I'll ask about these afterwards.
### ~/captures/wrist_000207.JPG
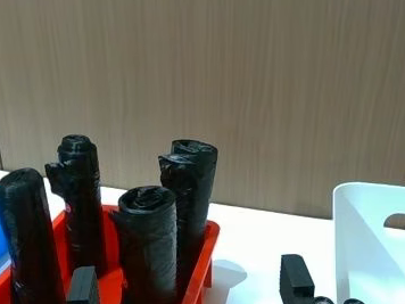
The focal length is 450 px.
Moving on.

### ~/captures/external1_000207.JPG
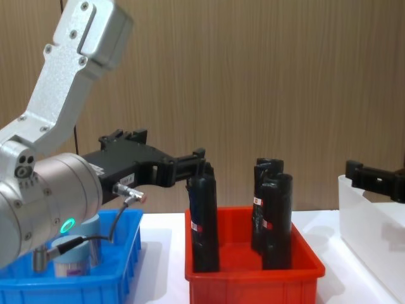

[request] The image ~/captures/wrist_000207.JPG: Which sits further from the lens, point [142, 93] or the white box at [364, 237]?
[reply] Point [142, 93].
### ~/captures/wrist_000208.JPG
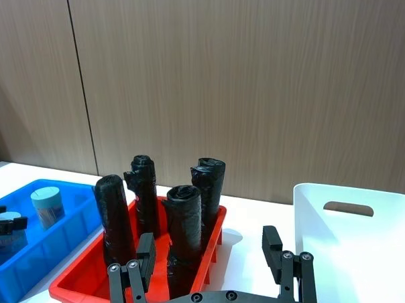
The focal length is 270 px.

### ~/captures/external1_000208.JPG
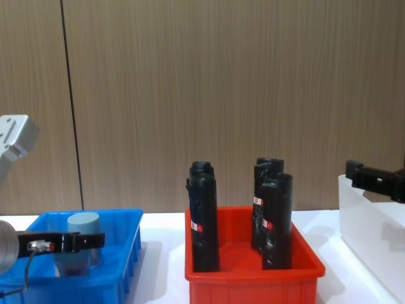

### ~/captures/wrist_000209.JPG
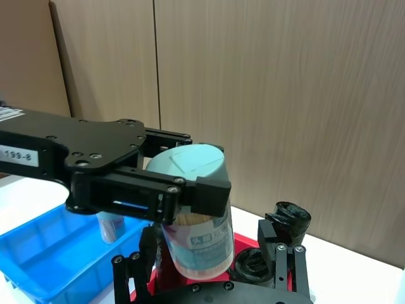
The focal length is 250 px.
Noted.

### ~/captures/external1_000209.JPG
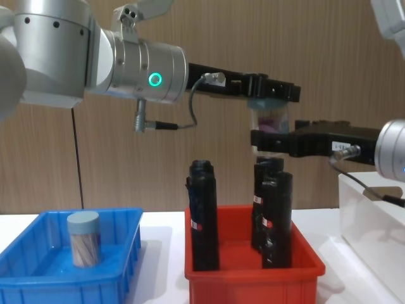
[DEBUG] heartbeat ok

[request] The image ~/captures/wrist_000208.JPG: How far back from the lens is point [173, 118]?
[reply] 62.9 cm.
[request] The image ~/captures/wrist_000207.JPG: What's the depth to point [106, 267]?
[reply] 51.0 cm.
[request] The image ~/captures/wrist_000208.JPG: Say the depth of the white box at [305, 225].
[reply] 47.9 cm.
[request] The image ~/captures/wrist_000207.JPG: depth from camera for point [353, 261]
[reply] 50.0 cm.
